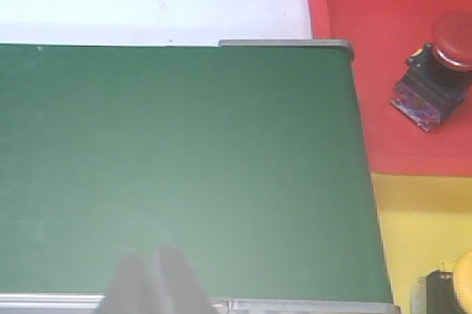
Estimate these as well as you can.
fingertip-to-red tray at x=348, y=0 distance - 40.0 centimetres
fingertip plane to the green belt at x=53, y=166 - 19.5 centimetres
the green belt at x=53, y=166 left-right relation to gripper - left
